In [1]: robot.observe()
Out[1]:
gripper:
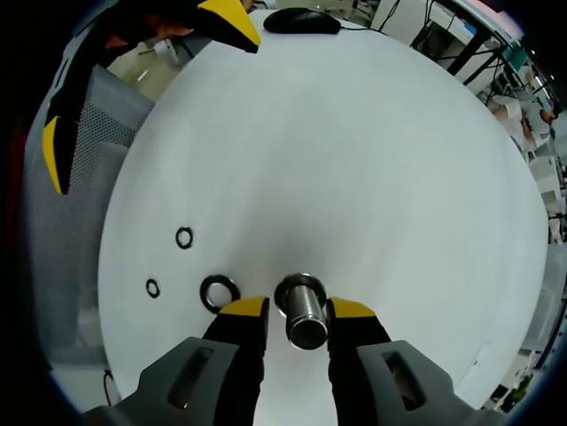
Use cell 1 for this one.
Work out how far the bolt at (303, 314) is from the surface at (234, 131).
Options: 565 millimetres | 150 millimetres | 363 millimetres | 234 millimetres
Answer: 150 millimetres
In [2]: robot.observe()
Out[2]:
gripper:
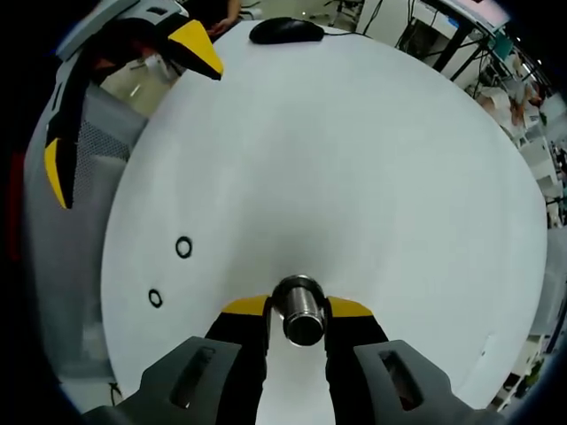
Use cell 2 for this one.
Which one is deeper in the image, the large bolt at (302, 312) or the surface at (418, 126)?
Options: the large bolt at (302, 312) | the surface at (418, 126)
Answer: the surface at (418, 126)
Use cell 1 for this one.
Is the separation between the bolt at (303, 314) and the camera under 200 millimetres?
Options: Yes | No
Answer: Yes
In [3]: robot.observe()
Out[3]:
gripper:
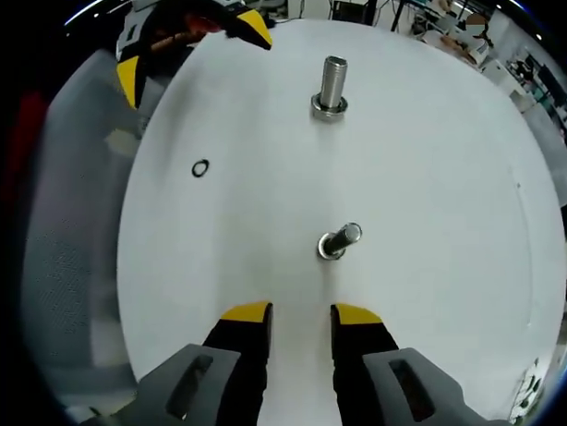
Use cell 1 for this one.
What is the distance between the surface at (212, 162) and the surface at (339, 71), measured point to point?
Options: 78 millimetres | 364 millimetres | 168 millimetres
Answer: 168 millimetres
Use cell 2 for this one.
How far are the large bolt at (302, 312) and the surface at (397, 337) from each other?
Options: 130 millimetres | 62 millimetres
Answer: 130 millimetres
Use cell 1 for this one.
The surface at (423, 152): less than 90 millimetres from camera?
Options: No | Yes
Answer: No
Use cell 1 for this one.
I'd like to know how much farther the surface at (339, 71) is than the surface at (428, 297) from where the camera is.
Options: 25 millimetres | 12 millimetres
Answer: 25 millimetres
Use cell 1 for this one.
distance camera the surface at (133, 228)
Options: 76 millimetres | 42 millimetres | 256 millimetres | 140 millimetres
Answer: 140 millimetres
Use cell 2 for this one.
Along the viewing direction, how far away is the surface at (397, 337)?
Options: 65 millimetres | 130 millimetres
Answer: 130 millimetres
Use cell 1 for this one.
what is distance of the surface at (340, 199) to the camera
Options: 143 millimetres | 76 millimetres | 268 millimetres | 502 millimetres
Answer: 143 millimetres
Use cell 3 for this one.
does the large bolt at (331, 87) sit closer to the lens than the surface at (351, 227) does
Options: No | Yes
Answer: No
